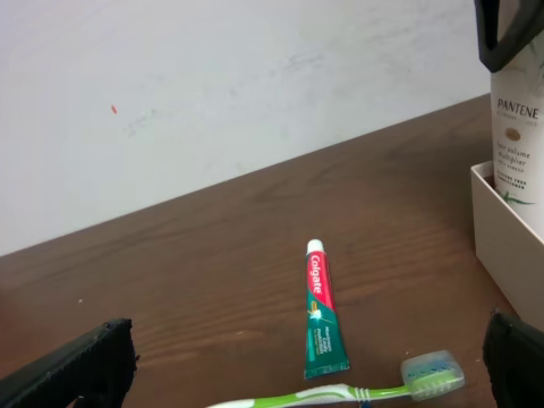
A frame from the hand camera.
Q1. Panning which way, left or right, would bring the green toothbrush at column 433, row 377 through the centre of the view before it exits?
A1. Right.

Q2. Along the camera's left-right direction, which way would the green toothbrush at column 433, row 377 have to move to get farther from the toothpaste tube at column 325, row 362: right or left?
A2. Right.

